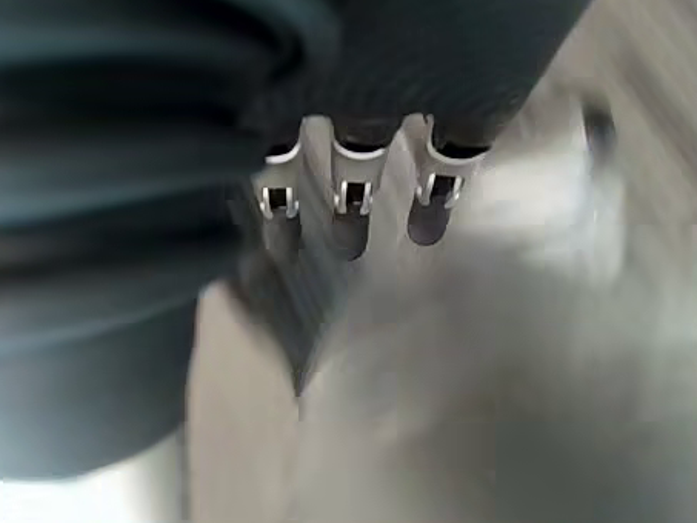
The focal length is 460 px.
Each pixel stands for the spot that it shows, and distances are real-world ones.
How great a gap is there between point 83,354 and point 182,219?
2.5 centimetres

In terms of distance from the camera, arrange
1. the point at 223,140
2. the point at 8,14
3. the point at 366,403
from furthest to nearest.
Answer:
the point at 366,403, the point at 223,140, the point at 8,14

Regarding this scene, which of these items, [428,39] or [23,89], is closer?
[23,89]

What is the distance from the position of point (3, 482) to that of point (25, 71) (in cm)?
6.9

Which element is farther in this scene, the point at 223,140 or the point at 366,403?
the point at 366,403

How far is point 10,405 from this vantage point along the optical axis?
62 millimetres

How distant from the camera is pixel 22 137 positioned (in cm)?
4.5

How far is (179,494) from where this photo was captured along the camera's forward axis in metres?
0.090

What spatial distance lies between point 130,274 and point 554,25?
71 mm

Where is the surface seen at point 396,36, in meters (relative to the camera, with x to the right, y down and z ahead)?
(0.006, -0.031, 0.070)

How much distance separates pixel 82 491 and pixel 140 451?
13mm

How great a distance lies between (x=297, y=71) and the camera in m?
0.065

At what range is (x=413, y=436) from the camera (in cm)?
22.8

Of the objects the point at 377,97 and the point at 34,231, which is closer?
the point at 34,231

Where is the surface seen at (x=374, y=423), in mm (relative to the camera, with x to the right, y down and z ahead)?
(14, 85, 237)

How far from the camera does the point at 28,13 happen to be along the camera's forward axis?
1.60 inches

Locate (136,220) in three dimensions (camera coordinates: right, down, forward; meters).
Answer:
(-0.027, -0.005, 0.058)

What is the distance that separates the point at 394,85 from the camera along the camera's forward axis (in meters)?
0.080

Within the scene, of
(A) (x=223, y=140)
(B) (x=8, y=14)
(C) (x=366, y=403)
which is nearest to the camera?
(B) (x=8, y=14)

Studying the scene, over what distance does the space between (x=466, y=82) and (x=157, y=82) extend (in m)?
0.052

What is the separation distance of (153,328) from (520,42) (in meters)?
0.071

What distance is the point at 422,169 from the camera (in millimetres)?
135

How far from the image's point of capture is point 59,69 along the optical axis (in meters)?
0.046
